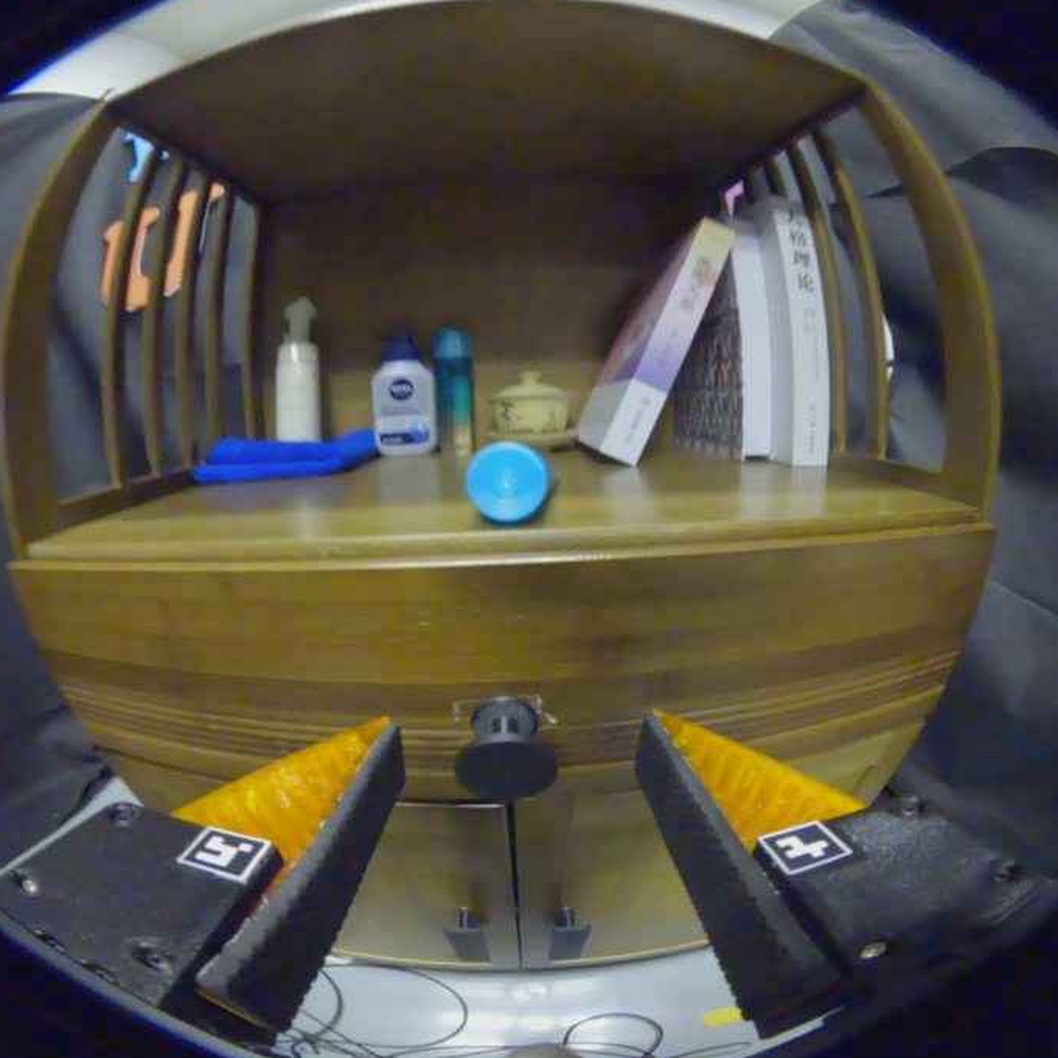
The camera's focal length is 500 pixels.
Test: the blue cylinder at (508, 480) width greater than 0.06 meters? Format: JSON
=> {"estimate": false}
Pick the farther one: the slim blue bottle at (452, 389) or the wooden cabinet at (505, 631). Format: JSON
=> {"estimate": "slim blue bottle"}
Can you tell how far the folded blue cloth at (283, 457) is from the camera, in meters? Format: JSON
=> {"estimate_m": 0.361}
How far away does the blue cylinder at (508, 480) sit from the point where this was shot, in meters? Format: JSON
=> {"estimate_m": 0.189}
Of the countertop at (754, 510) and the white pump bottle at (299, 375), which one is farther from the camera? Format: JSON
=> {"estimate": "white pump bottle"}
In terms of distance to the camera, which is greater: the small lidded pot at (532, 406) or the drawer at (288, 693)? Format: JSON
=> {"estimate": "small lidded pot"}
